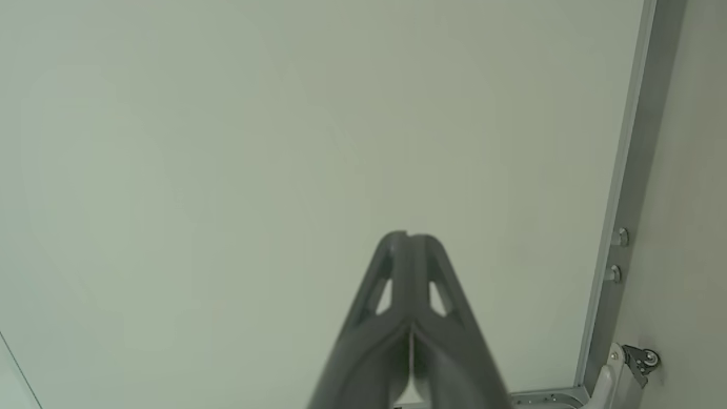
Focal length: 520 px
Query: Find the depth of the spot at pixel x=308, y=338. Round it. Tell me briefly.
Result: Roughly 41 inches from the viewpoint.
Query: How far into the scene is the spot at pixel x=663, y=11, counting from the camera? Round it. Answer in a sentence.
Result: Its depth is about 31 inches.
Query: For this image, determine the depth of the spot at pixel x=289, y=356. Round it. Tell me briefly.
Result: 42 inches from the camera.
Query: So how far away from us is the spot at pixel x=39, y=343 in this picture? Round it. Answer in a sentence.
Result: The spot at pixel x=39, y=343 sits about 41 inches away.
